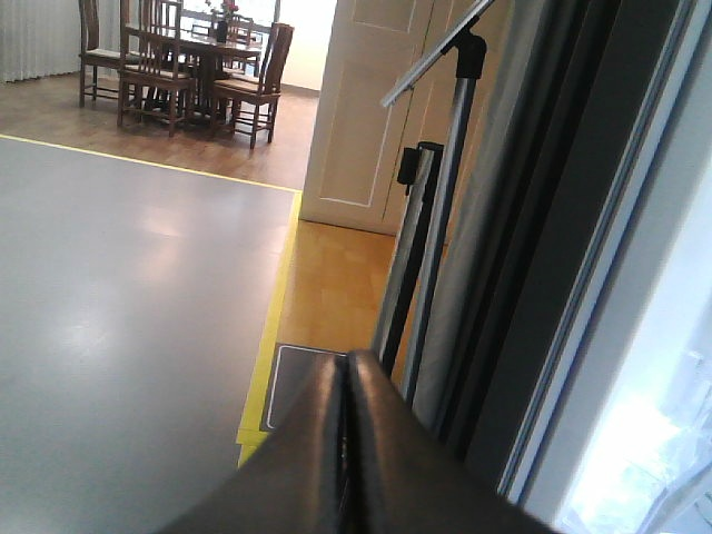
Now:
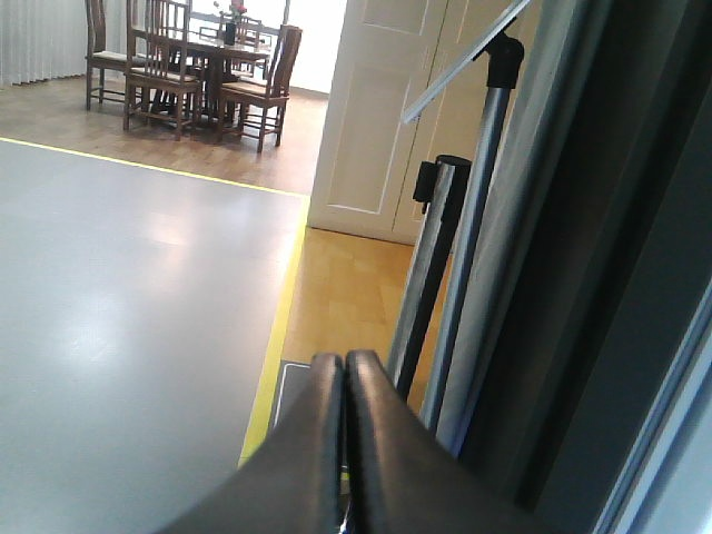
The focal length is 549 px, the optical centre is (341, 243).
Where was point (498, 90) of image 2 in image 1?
[466, 80]
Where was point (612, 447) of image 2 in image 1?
[537, 346]
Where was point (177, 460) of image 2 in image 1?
[179, 433]
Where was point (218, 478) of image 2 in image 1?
[218, 448]
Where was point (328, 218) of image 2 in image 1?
[320, 211]
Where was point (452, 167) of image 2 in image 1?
[431, 152]
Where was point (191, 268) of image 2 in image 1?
[188, 258]
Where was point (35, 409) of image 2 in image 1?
[43, 388]
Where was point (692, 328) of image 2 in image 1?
[591, 249]
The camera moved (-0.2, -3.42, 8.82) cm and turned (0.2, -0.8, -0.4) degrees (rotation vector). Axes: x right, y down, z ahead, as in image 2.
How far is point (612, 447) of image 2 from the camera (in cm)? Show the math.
Match in image 1: (537, 346)
Lens distortion: small
With the camera's turn undone = (537, 346) rotated by (-0.2, 0.8, 0.4) degrees = (545, 350)
Shift in y = 350 − 447 = -97 px
Pixels from centre = 350 − 243 = 107 px
Depth = (focal length × move down − pixels from centre × move ahead) / shift = (549 × (-3.42) − 107 × 8.82) / (-97) = (-1877.58 − 943.74) / (-97) = -2821.32 / (-97) = 29.1 cm
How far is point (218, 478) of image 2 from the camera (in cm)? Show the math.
Match in image 1: (218, 448)
Lens distortion: small
With the camera's turn undone = (218, 448) rotated by (-0.2, 0.8, 0.4) degrees = (224, 449)
Shift in y = 449 − 478 = -29 px
Pixels from centre = 449 − 243 = 206 px
Depth = (focal length × move down − pixels from centre × move ahead) / shift = (549 × (-3.42) − 206 × 8.82) / (-29) = (-1877.58 − 1816.92) / (-29) = -3694.5 / (-29) = 127.4 cm
